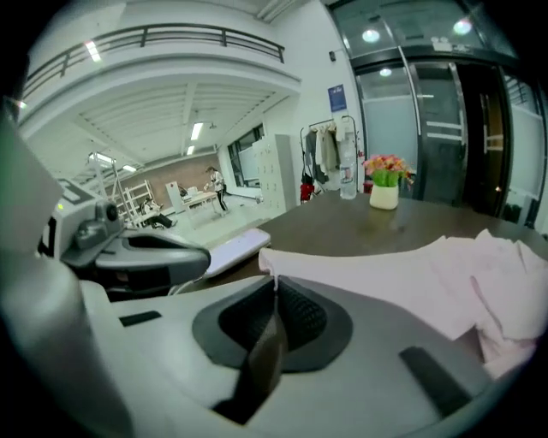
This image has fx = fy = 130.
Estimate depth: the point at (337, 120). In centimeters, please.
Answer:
160 cm
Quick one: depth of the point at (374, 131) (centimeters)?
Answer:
167 cm
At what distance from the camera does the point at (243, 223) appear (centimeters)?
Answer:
318 cm
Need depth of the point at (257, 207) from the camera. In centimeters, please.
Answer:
407 cm
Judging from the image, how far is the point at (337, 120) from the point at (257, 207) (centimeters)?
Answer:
315 cm
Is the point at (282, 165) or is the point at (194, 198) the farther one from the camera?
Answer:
The point at (194, 198)
